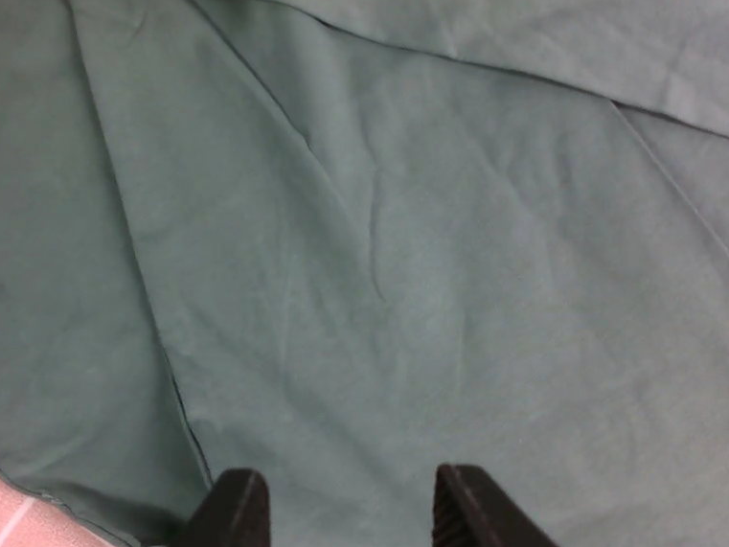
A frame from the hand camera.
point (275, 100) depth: 325 mm
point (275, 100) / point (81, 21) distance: 80 mm
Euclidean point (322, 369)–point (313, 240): 47 mm
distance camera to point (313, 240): 317 mm
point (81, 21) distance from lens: 329 mm
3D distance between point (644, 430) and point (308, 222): 141 mm
